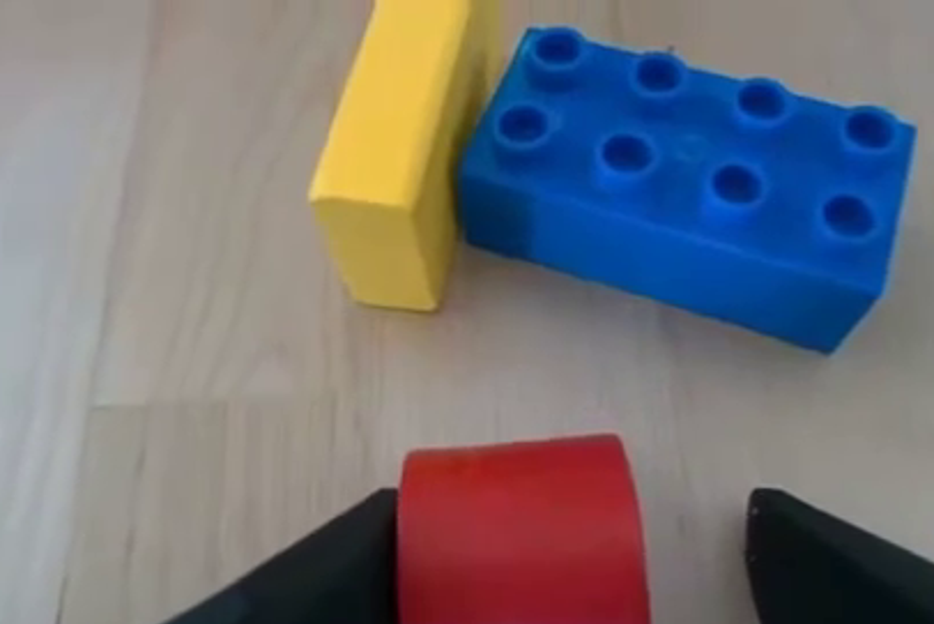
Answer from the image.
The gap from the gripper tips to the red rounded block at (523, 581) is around 2.4cm.
